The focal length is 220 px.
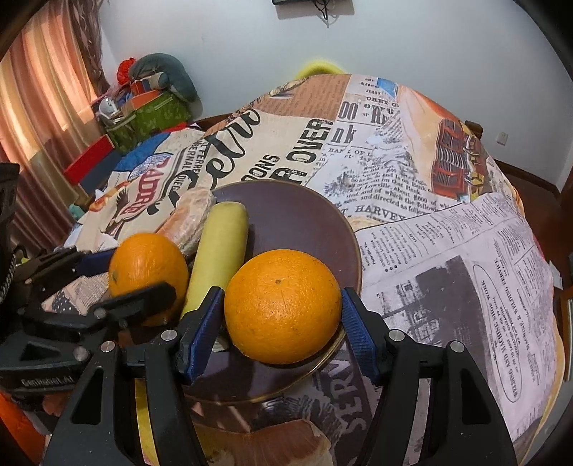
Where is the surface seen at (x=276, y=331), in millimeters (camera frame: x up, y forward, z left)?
(-41, 91, 2)

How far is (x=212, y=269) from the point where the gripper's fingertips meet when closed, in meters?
0.049

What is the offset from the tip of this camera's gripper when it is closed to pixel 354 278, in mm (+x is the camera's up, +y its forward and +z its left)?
(11, 3, -46)

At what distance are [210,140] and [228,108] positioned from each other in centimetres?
130.3

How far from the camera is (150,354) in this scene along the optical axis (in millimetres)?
60

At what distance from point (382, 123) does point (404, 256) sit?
0.893ft

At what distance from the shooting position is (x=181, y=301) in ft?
0.418

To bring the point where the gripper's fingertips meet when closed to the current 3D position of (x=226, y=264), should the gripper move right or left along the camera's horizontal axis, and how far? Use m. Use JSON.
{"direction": "left", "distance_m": 0.036}

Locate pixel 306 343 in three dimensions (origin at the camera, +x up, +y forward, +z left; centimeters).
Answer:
(-4.8, 9.3, -1.2)

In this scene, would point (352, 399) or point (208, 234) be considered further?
point (208, 234)

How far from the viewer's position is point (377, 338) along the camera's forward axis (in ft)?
0.237

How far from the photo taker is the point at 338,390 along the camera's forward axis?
0.339 ft

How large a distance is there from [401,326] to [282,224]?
0.120 meters

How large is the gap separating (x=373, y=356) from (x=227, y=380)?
0.093m

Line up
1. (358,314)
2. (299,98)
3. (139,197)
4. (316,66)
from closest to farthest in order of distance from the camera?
(358,314) < (139,197) < (299,98) < (316,66)

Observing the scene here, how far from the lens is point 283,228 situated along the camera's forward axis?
18.0 centimetres

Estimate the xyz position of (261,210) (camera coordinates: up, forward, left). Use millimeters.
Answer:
(24, 196, 16)

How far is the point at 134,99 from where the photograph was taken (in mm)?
981

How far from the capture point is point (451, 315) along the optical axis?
4.49 inches

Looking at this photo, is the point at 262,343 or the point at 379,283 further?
the point at 379,283

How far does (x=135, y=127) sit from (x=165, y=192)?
4.395 feet

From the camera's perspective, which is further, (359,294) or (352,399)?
(359,294)

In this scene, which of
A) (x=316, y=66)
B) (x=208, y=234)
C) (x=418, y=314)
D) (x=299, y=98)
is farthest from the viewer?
(x=316, y=66)

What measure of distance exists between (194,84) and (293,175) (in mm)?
1531

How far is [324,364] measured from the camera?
11.7cm

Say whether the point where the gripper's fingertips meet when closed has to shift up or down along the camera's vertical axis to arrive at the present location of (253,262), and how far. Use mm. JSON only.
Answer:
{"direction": "up", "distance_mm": 24}

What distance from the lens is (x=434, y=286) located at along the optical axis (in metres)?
0.129
